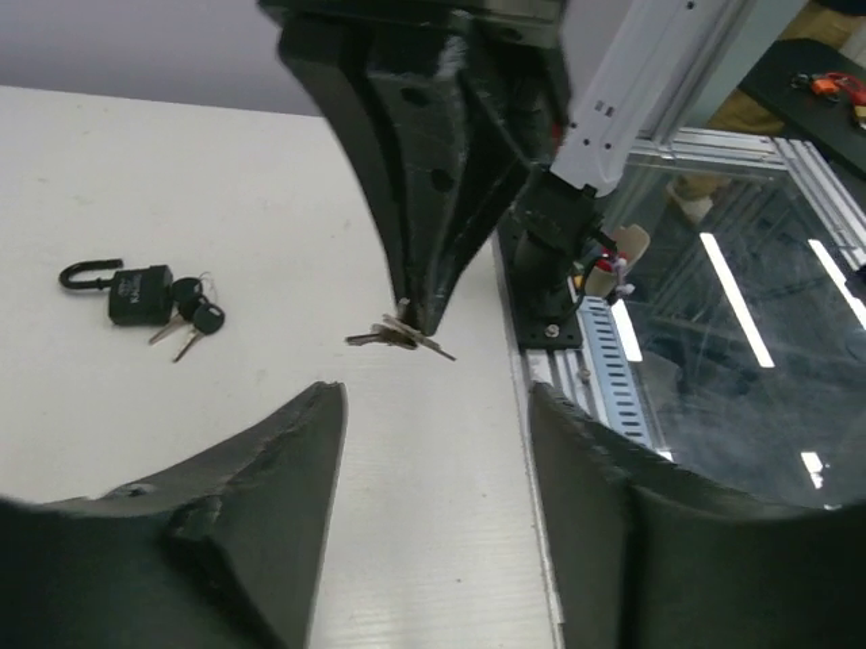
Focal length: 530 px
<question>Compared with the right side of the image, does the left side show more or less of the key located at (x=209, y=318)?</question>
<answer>More.</answer>
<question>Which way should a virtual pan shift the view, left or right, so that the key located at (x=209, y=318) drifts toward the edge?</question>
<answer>Right.</answer>
